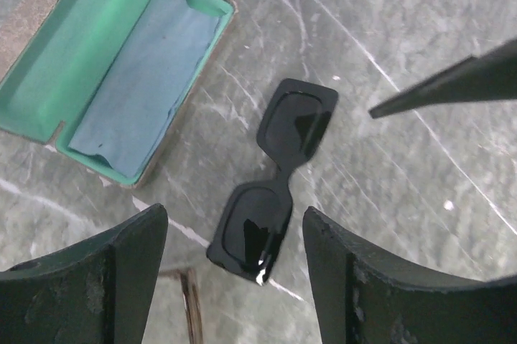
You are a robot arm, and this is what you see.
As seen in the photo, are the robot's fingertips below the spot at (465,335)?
No.
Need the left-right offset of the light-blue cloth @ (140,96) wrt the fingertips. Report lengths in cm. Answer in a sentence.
The lateral move that lines the hand up with the light-blue cloth @ (140,96) is 7.2 cm left.
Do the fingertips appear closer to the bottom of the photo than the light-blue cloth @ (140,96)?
Yes.
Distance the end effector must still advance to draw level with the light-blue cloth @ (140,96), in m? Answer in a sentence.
For the fingertips to be even with the light-blue cloth @ (140,96), the arm must advance 0.105 m.
